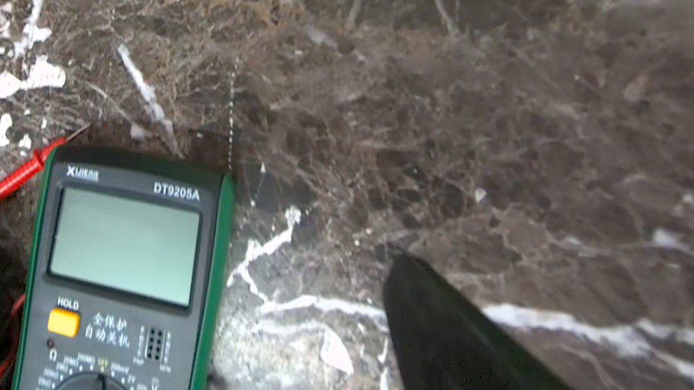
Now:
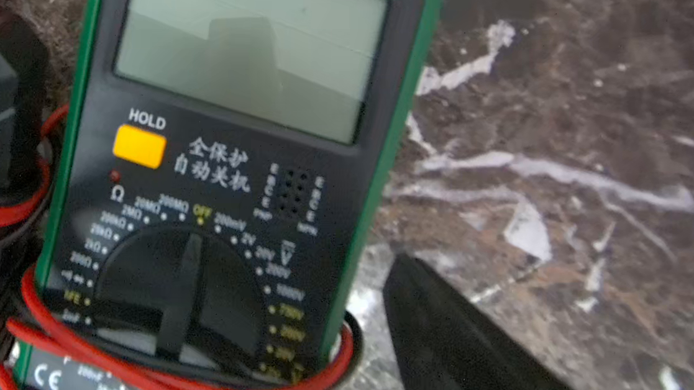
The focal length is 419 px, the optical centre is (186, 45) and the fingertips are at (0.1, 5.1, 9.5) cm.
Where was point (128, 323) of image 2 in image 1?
out of view
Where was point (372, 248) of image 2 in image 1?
[238, 375]
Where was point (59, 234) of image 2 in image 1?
[20, 387]
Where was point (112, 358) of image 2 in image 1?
out of view
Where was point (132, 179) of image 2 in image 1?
[60, 345]
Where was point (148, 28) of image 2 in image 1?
[68, 243]
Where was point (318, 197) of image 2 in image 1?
[169, 346]
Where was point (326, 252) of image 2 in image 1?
[178, 383]
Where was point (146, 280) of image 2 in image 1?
out of view
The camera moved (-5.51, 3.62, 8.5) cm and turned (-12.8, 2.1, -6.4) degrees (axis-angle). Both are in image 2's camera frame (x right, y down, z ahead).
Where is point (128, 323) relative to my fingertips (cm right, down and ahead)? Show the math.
Same point in image 1: out of view, so can't triangulate
Depth ≈ 9.8 cm
Right of the camera ≈ -1.3 cm
Down from the camera ≈ 6.1 cm
Offset = (right, down, depth) - fingertips = (-1.3, 6.1, 9.8) - (0.1, 5.1, 9.5) = (-1.4, 1.0, 0.3) cm
If I closed now, would that point be between the fingertips? maybe
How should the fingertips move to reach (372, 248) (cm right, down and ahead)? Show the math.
Same point in image 1: (238, 375)
Lens distortion: small
Without the rotation = (238, 375) rotated by (12.8, -2.1, 6.4) degrees = (189, 246)
Shift in x = 189 - 372 = -183 px
Pixels from centre = 189 - 186 = 3 px
Depth = (focal length × move right - pixels from centre × move ahead) / shift = (419 × (-5.51) - 3 × 8.5) / (-183) = (-2308.69 - 25.5) / (-183) = -2334.19 / (-183) = 12.8 cm
Right of the camera ≈ 5.7 cm
Down from the camera ≈ 5.8 cm
Offset = (right, down, depth) - fingertips = (5.7, 5.8, 12.8) - (0.1, 5.1, 9.5) = (5.6, 0.7, 3.3) cm
If I closed now, would that point be between the fingertips? no
